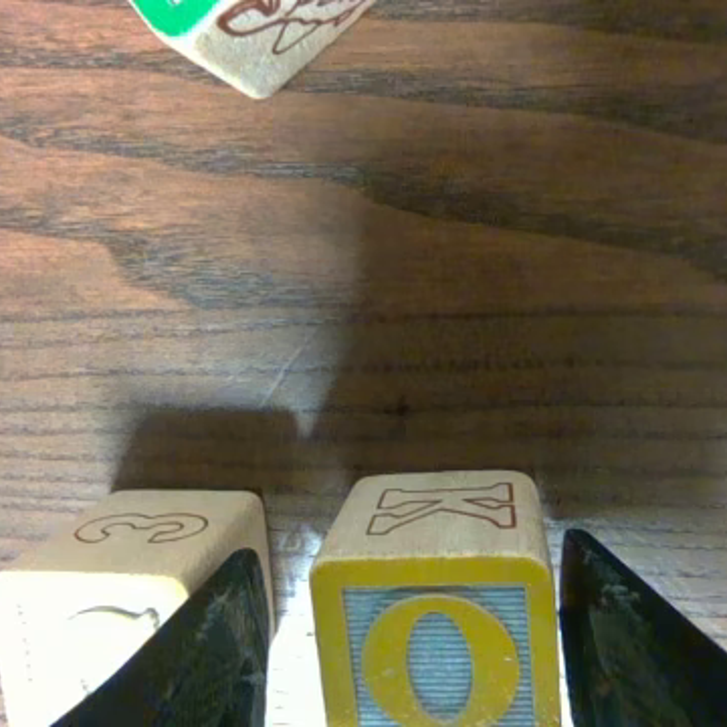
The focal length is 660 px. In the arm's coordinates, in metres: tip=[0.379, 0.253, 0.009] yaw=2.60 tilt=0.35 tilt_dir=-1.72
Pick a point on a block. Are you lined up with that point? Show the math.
Block: pixel (431, 568)
Where the gripper would land: (393, 600)
Offset right in the picture ≈ 0.006 m
Offset up in the picture ≈ 0.012 m
Picture right, in the arm's axes = (cos(yaw), sin(yaw)) = (cos(2.60), sin(2.60)) = (-0.857, 0.516)
Picture up, in the arm's axes = (-sin(yaw), cos(yaw)) = (-0.516, -0.857)
Move = offset right * picture right + offset up * picture up = 0.006 * (-0.857, 0.516) + 0.012 * (-0.516, -0.857) = (-0.011, -0.007) m
New position = tip + move = (0.379, 0.253) + (-0.011, -0.007) = (0.368, 0.246) m
Distance to move = sqrt((-0.011)^2 + (-0.007)^2) = 0.013 m
Lined up (within 0.02 m)? 0.013 < 0.02, so yes
